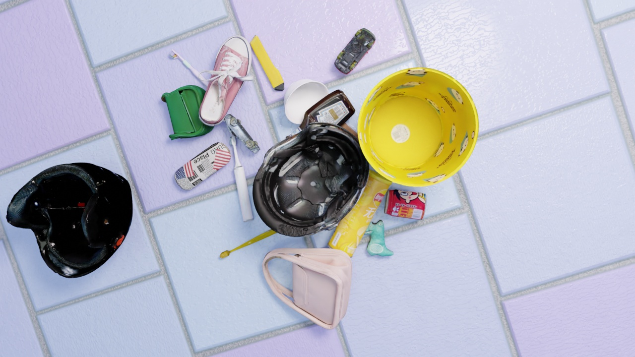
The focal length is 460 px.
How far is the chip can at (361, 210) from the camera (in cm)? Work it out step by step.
Opposite edges: (380, 175), (339, 249)
Real size across the line of sight ≈ 20.7 cm
Apparent size = √((380 − 339)² + (249 − 175)²) = 85 px
Depth = focal length × real size ÷ apparent size = 460 × 20.7 ÷ 85 = 112.0 cm
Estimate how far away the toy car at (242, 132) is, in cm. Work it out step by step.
Opposite edges: (226, 115), (256, 153)
Real size across the line of sight ≈ 12.0 cm
Apparent size = √((256 − 226)² + (153 − 115)²) = 48 px
Depth = focal length × real size ÷ apparent size = 460 × 12.0 ÷ 48 = 115.0 cm
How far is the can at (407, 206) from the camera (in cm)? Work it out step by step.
Opposite edges: (385, 201), (425, 206)
Real size across the line of sight ≈ 9.8 cm
Apparent size = √((425 − 385)² + (206 − 201)²) = 40 px
Depth = focal length × real size ÷ apparent size = 460 × 9.8 ÷ 40 = 112.7 cm
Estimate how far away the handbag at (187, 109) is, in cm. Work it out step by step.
Opposite edges: (181, 86), (192, 137)
Real size across the line of sight ≈ 13.0 cm
Apparent size = √((192 − 181)² + (137 − 86)²) = 52 px
Depth = focal length × real size ÷ apparent size = 460 × 13.0 ÷ 52 = 115.0 cm
